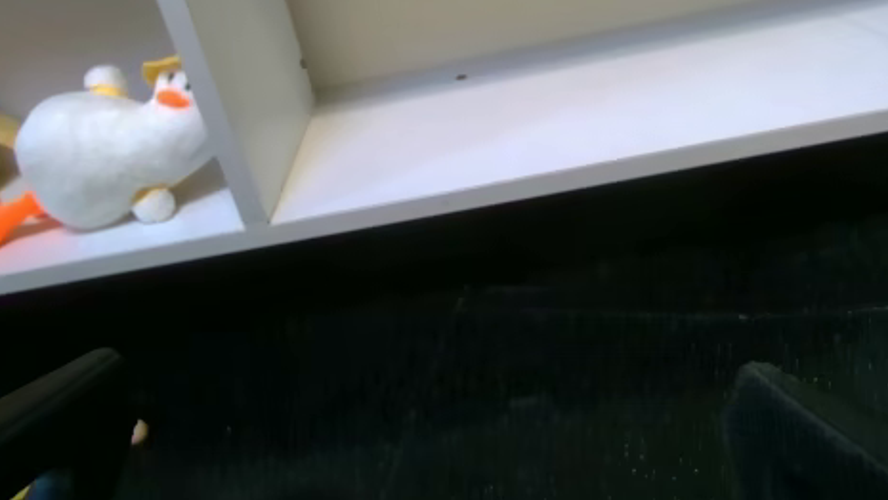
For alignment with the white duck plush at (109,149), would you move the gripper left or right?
Left, no doubt.
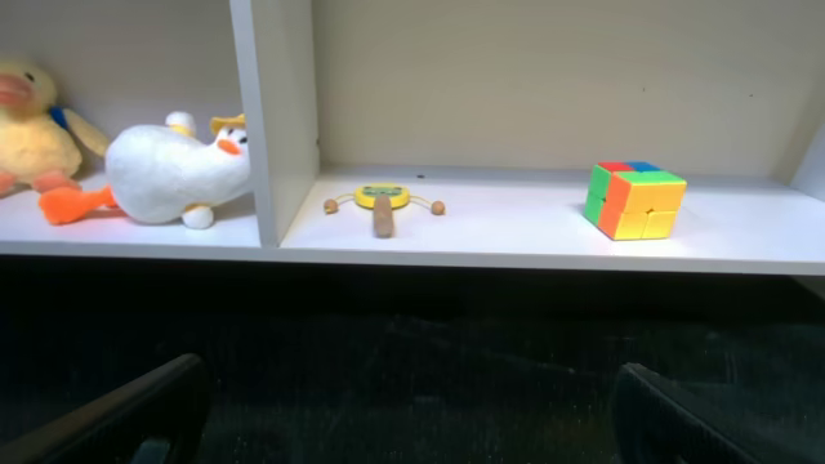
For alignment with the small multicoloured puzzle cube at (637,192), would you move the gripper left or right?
Right, no doubt.
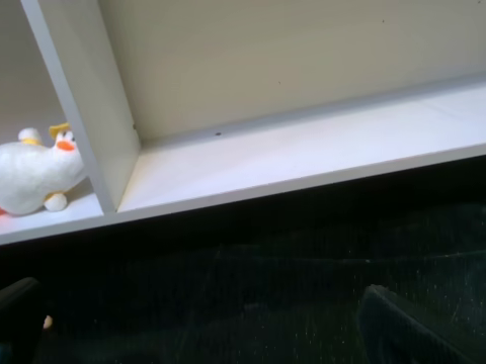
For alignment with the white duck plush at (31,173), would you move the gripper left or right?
Left, no doubt.
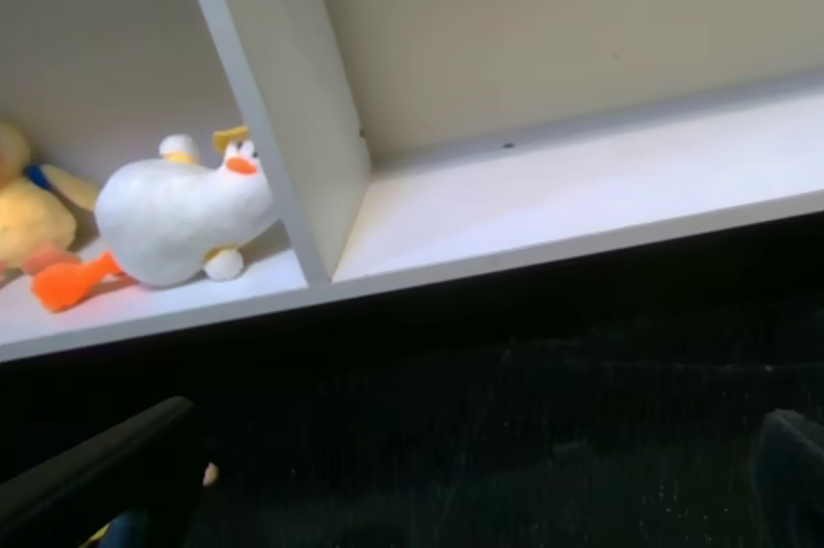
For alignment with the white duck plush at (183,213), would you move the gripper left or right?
Left, no doubt.
